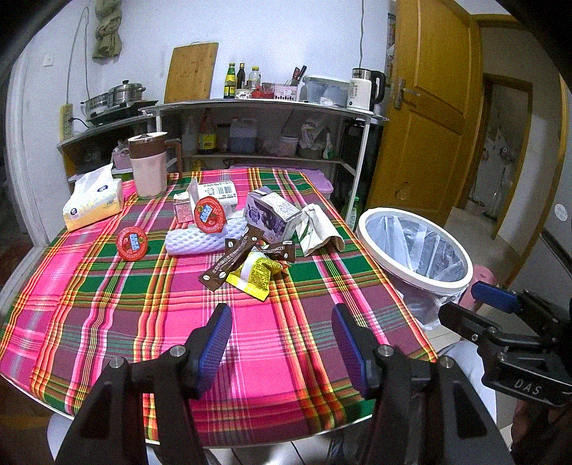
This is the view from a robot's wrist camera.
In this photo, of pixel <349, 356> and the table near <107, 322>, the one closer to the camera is pixel <349, 356>.
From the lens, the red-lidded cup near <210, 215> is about 10.0 inches away.
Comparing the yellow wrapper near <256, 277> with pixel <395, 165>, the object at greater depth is pixel <395, 165>.
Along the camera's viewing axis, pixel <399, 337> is 7.7 inches out.
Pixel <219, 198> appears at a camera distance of 11.5 inches.
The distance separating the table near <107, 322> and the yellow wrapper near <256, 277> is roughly 6.9 inches.
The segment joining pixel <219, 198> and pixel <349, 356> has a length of 10.5 inches.
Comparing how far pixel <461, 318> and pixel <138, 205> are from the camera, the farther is pixel <138, 205>.
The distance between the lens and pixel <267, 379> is 6.1 inches.
